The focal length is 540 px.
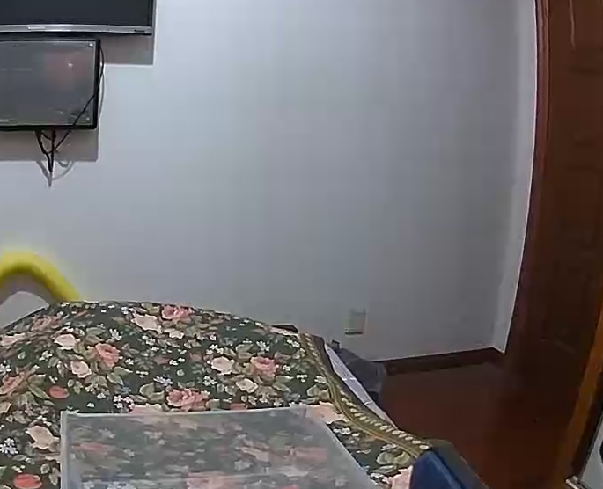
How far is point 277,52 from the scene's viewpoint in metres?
1.808

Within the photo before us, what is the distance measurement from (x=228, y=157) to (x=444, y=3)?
1.169 m

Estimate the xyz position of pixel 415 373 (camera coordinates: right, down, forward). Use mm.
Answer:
(520, 557, 2333)

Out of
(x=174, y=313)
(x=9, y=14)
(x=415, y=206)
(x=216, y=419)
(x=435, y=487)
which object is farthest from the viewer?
(x=415, y=206)

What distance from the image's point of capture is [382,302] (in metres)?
2.210

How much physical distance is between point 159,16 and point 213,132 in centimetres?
43.2

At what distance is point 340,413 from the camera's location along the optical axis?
2.584 feet

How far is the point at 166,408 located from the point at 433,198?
67.61 inches

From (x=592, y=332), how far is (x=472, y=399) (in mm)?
587

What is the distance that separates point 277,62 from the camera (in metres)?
1.816

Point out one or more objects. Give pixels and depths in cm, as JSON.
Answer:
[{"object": "floral bedspread", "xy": [151, 359], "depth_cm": 84.5}]

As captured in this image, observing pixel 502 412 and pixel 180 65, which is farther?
pixel 502 412

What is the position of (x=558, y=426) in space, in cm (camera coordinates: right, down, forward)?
(108.5, 69.5, 195.1)

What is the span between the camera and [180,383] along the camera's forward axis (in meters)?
0.799

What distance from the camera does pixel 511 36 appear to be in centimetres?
226.5

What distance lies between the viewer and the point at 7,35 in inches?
53.85

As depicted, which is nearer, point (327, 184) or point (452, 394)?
point (327, 184)

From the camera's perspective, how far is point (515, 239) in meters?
2.421
